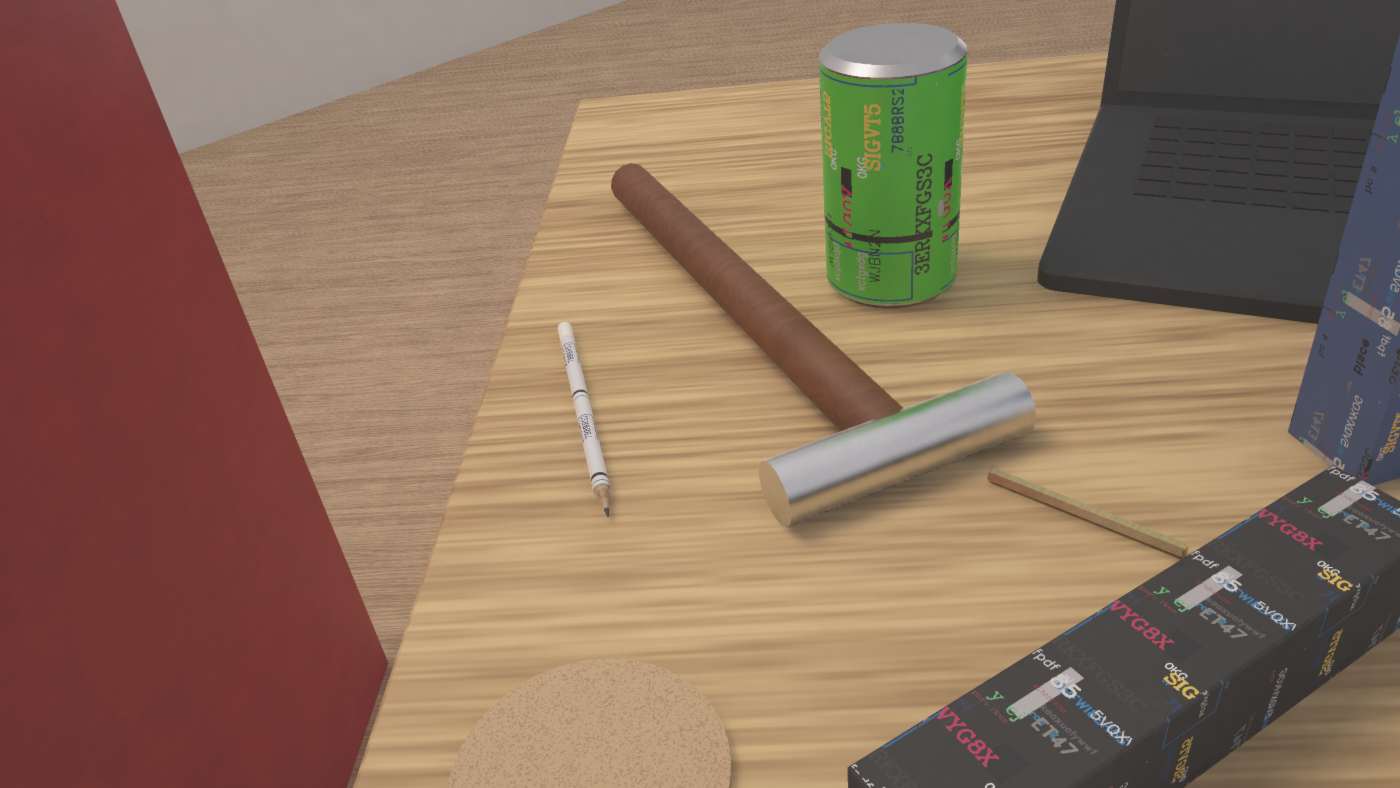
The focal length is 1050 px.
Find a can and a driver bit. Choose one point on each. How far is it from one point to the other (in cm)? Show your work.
Can: pixel (892, 161), depth: about 47.3 cm
Driver bit: pixel (1089, 514), depth: about 38.6 cm
Offset in the image plane: about 15.9 cm
Depth offset = 47.3 - 38.6 = 8.7 cm
Total distance = sqrt(offset in the image plane^2 + depth offset^2) = sqrt(15.9^2 + 8.7^2) = 18.1 cm
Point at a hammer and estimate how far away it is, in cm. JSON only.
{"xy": [828, 379], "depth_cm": 43.9}
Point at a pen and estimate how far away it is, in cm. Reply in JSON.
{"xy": [585, 417], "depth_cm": 46.2}
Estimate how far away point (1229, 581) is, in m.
0.30
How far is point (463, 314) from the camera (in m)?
1.87
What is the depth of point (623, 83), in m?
2.77
